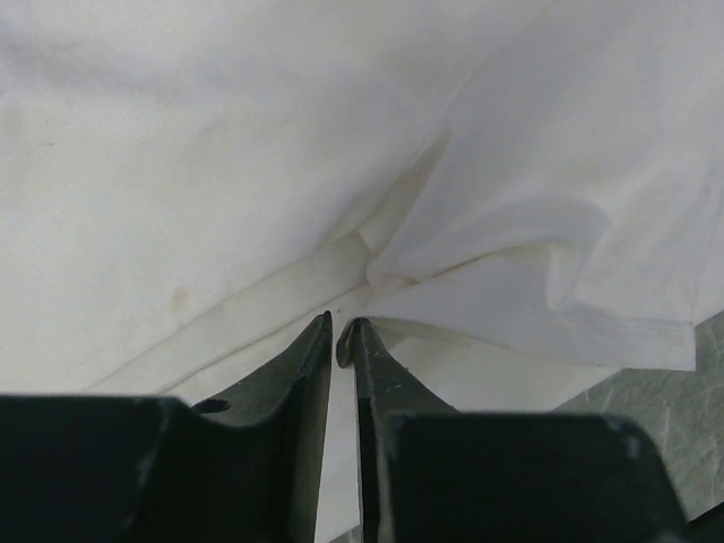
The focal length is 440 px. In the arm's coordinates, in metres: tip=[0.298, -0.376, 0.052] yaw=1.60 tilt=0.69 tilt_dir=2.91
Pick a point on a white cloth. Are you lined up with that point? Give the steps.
White cloth: pixel (487, 170)
Spot straight below the gripper: (328, 297)
Error right in the image ≈ 0.061 m
Error up in the image ≈ 0.052 m
Image right, in the arm's axes = (cos(yaw), sin(yaw)) = (cos(1.60), sin(1.60)) = (-0.029, 1.000)
Image up, in the arm's axes = (-sin(yaw), cos(yaw)) = (-1.000, -0.029)
Move = error right * image right + error up * image up = 0.061 * (-0.029, 1.000) + 0.052 * (-1.000, -0.029) = (-0.054, 0.059) m
Target = tip + move = (0.298, -0.376) + (-0.054, 0.059) = (0.244, -0.317) m
Length of the move = sqrt((-0.054)^2 + 0.059^2) = 0.080 m
Lined up (within 0.02 m)? 0.080 >= 0.02, so no
